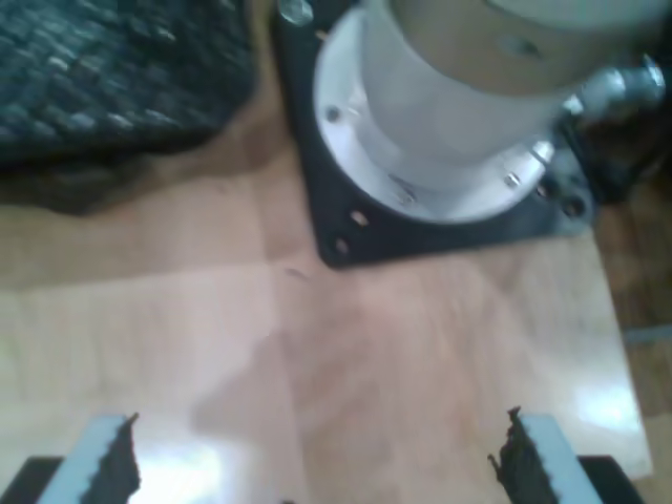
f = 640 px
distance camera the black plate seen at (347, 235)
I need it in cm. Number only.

32.2

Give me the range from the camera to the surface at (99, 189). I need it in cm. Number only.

30.2

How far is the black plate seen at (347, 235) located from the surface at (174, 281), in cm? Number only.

8.8

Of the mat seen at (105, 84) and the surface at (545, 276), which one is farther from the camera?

surface at (545, 276)

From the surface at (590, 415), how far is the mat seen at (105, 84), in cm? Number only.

27.2

